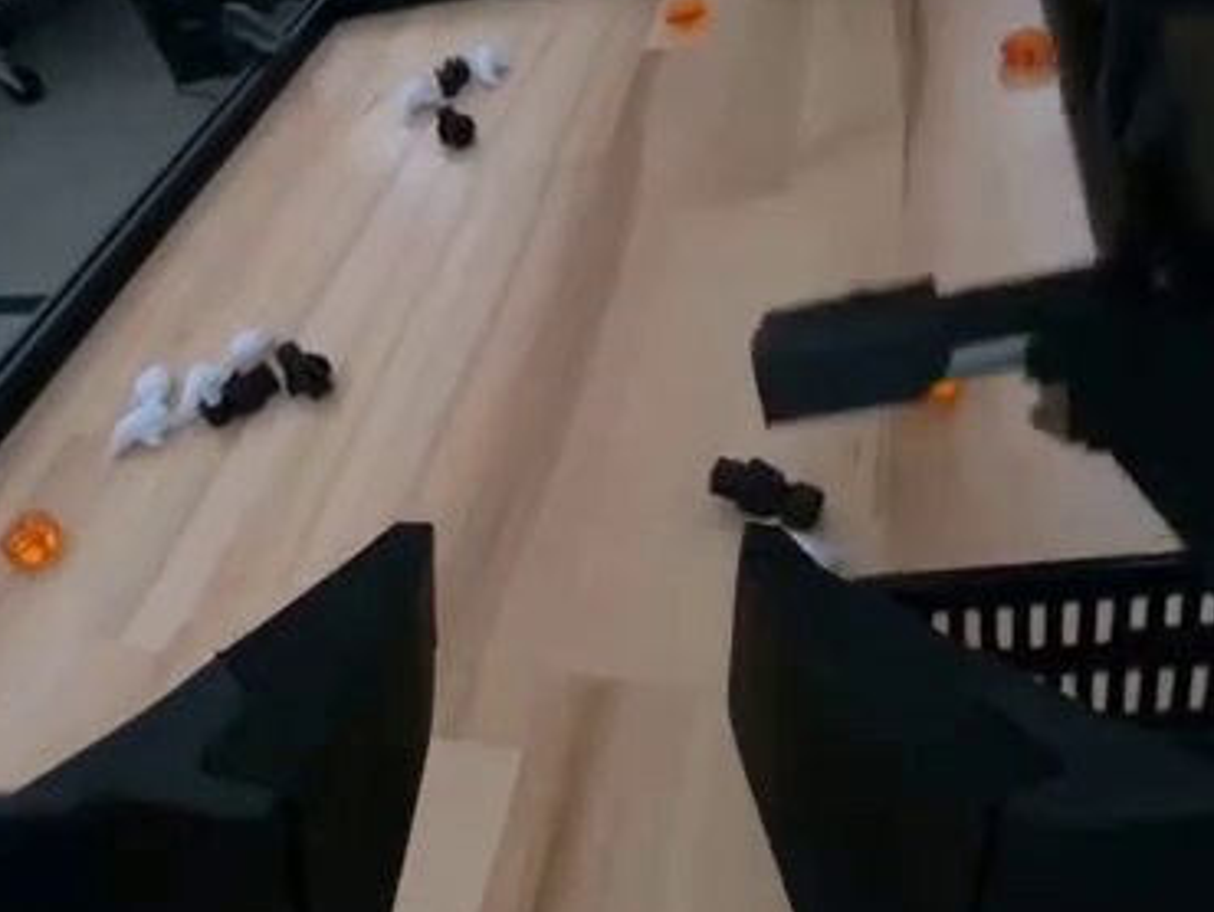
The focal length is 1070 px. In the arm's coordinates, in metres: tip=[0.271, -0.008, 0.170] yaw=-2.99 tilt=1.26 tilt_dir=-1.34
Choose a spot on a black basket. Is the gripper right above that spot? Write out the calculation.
Black basket: at (1140, 634)
Going straight down, the gripper lands: below the picture
Offset right in the picture ~ 0.105 m
Offset up in the picture ~ 0.080 m
Picture right, in the arm's axes = (cos(yaw), sin(yaw)) = (cos(-2.99), sin(-2.99)) = (-0.989, -0.151)
Picture up, in the arm's axes = (-sin(yaw), cos(yaw)) = (0.151, -0.989)
Move = offset right * picture right + offset up * picture up = 0.105 * (-0.989, -0.151) + 0.080 * (0.151, -0.989) = (-0.092, -0.095) m
Goal = tip + move = (0.271, -0.008) + (-0.092, -0.095) = (0.179, -0.103) m
Distance to move = sqrt((-0.092)**2 + (-0.095)**2) = 0.132 m
Lined up (within 0.02 m)? 0.132 >= 0.02, so no
